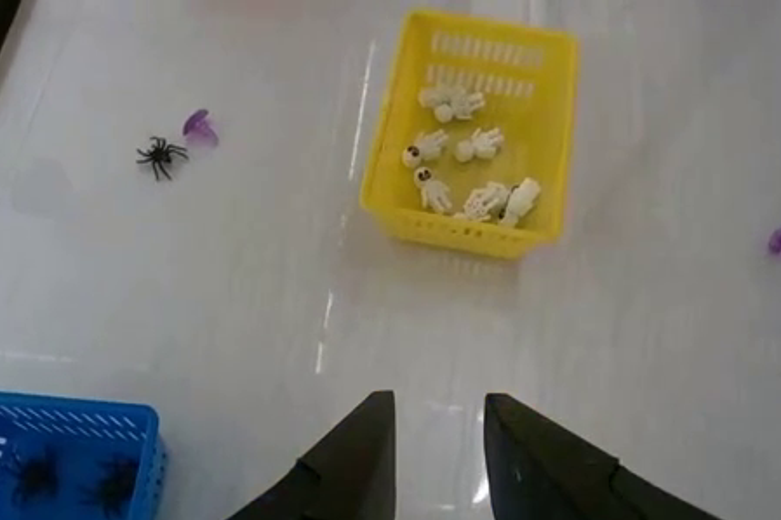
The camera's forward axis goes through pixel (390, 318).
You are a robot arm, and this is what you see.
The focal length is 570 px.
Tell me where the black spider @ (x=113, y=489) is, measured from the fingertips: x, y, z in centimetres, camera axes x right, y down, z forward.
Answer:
(-16.2, 7.4, 19.6)
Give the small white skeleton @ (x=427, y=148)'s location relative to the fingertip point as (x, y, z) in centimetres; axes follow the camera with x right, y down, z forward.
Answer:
(1.4, -13.2, 26.3)
